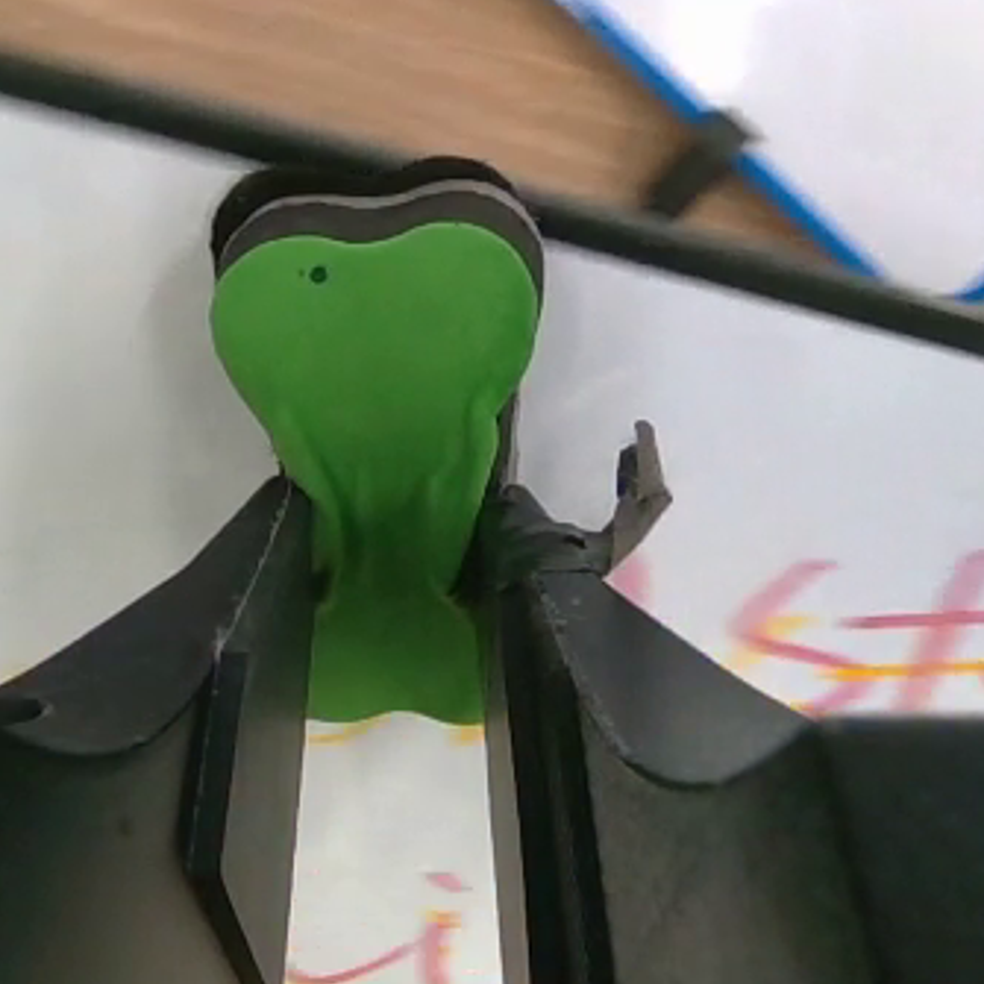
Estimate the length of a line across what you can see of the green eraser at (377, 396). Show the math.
Physical size: about 6.9 cm
Endpoints: (377, 174), (377, 715)
Apparent size = 715 - 174 = 541 px
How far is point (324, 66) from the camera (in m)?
0.312
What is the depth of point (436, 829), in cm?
19.2
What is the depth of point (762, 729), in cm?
7.4
